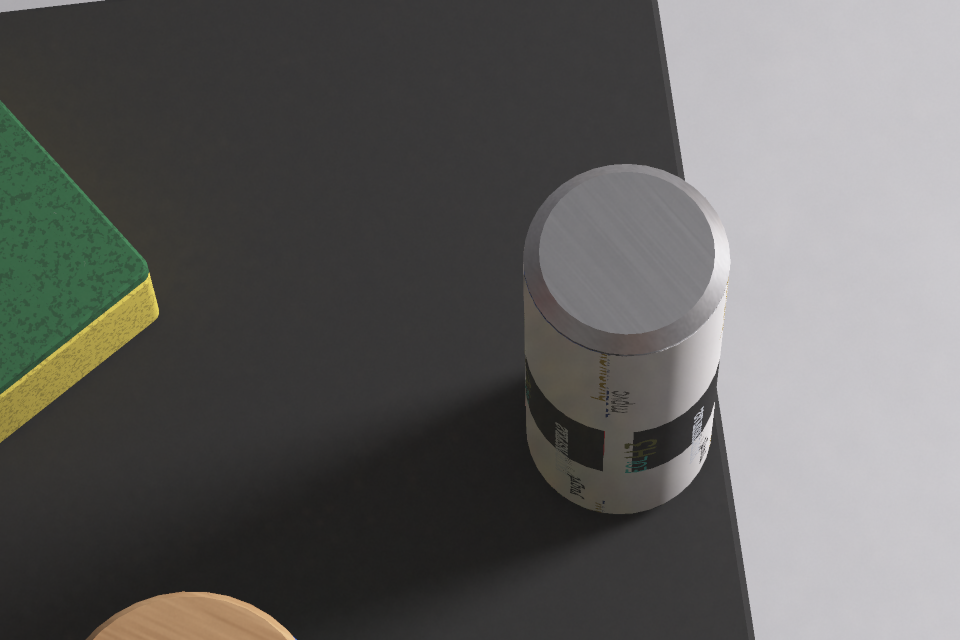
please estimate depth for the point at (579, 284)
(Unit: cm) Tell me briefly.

Maybe 97.5 cm.

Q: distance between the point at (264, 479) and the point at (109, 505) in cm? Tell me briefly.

4.5 cm

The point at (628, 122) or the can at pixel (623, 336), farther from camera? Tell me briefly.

The point at (628, 122) is further away.

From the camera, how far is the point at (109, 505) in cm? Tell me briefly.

Close to 109.8 cm.

